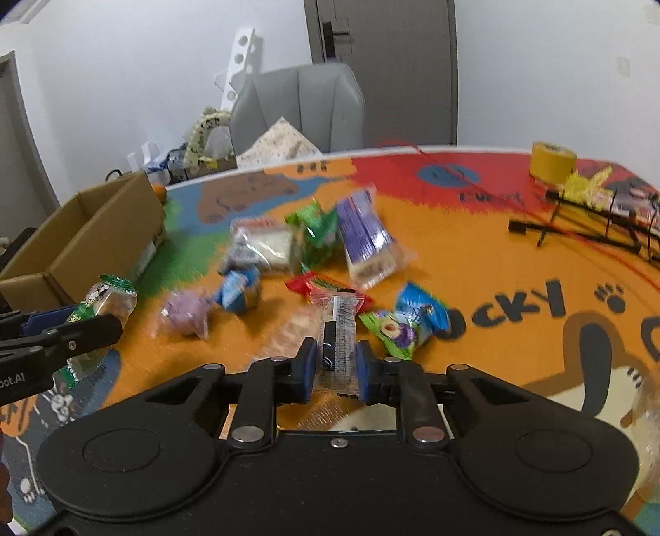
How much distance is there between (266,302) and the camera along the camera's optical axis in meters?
0.269

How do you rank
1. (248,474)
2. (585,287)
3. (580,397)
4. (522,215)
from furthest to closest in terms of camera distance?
(522,215), (585,287), (580,397), (248,474)

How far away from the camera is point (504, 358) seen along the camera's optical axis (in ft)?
0.640

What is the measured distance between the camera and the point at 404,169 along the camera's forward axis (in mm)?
454

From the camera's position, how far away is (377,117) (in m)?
1.760

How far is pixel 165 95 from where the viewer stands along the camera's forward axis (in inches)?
61.70

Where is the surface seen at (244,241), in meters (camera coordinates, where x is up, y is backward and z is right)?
(0.031, -0.296, -0.093)

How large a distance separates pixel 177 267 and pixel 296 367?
286 mm

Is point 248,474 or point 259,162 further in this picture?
point 259,162

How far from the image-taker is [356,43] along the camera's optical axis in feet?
4.748

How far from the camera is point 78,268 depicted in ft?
0.693

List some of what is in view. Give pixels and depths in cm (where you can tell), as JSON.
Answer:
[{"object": "yellow tape roll", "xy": [552, 162], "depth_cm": 36.9}, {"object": "black wire rack", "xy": [598, 222]}, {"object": "colourful cartoon mat", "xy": [495, 268], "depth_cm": 26.7}]

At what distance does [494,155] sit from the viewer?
19.10 inches

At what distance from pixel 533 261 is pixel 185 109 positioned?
2127 mm

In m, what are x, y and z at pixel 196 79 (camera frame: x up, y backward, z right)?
(1.230, -1.529, -0.908)

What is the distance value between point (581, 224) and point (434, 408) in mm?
382

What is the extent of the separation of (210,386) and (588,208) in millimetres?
453

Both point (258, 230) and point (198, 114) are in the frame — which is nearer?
point (258, 230)
